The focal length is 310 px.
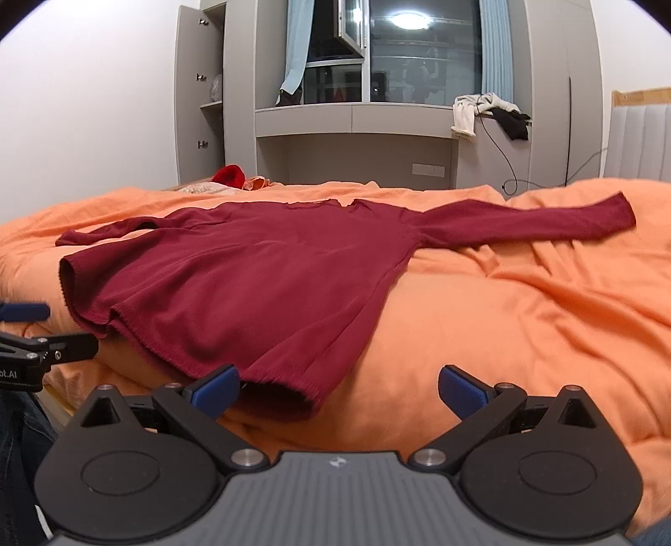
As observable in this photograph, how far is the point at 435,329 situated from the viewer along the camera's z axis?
0.245 meters

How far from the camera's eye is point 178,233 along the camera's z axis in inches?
17.99

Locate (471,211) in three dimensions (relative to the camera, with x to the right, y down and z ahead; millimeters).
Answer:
(235, -142, 504)

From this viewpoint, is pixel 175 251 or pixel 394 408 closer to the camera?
pixel 394 408

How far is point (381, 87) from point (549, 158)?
1.568m

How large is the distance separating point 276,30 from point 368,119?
122.8 centimetres

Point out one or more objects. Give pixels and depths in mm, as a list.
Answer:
- plain orange duvet [524,319]: 283 mm
- plain dark red sweater [260,269]: 335 mm

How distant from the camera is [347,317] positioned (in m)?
0.237

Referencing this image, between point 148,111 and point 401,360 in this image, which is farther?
point 148,111

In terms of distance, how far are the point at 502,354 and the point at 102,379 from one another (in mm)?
433

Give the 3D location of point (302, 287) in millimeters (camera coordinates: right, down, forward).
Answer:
(-33, -4, 285)

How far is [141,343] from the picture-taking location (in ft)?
0.755

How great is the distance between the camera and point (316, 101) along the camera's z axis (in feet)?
7.949

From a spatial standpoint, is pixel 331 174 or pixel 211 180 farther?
pixel 331 174

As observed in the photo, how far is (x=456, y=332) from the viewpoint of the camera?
241mm

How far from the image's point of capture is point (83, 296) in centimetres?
26.6

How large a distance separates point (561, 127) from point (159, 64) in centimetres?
274.4

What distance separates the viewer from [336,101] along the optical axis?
238.8 centimetres
